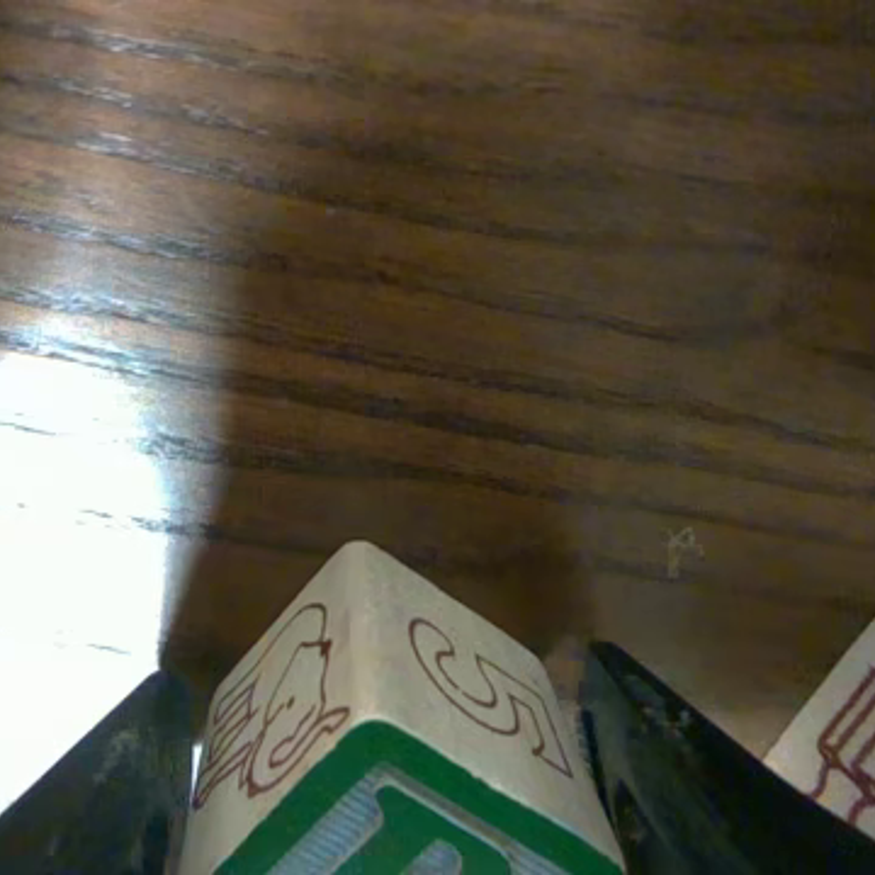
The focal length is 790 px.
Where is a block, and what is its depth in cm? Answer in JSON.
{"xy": [394, 764], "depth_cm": 6.9}
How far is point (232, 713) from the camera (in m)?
0.089
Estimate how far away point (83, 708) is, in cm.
9.6
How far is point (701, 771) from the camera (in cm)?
6.4
